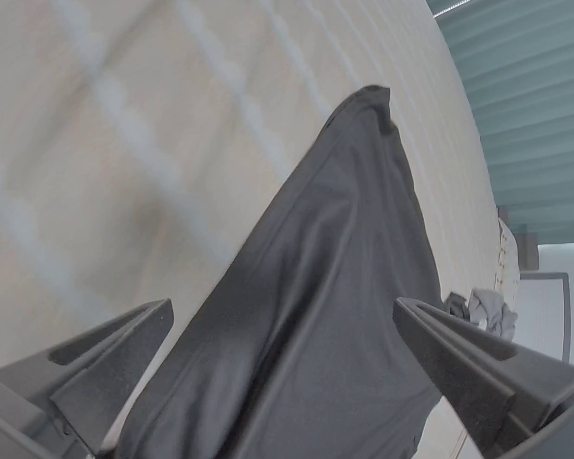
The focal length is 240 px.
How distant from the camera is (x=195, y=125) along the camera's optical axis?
0.128 m

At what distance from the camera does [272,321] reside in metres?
0.156

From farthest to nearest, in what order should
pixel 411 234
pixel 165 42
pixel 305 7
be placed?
1. pixel 411 234
2. pixel 305 7
3. pixel 165 42

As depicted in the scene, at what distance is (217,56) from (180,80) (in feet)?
0.116

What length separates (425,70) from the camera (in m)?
0.424

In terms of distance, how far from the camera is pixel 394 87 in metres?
0.296

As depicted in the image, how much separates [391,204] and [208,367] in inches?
8.84

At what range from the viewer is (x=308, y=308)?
0.567 ft

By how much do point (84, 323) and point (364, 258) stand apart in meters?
0.210

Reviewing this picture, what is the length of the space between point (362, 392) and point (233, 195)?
9.54 inches

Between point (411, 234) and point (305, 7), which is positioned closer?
point (305, 7)

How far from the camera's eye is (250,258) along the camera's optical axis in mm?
151

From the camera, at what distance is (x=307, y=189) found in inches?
7.10

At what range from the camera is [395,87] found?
29.8 centimetres

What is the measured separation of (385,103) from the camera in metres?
0.238

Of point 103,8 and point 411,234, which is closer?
point 103,8

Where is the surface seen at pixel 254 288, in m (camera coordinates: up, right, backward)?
(-0.037, -0.020, -0.151)

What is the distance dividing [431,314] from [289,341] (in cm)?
11.0

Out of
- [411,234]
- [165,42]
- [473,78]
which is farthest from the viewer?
[473,78]

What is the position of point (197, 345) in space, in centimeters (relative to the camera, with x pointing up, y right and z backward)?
(-6.7, -4.9, -12.7)

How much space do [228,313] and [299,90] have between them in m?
0.176

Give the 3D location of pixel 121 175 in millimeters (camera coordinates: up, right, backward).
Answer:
(25, -84, -105)
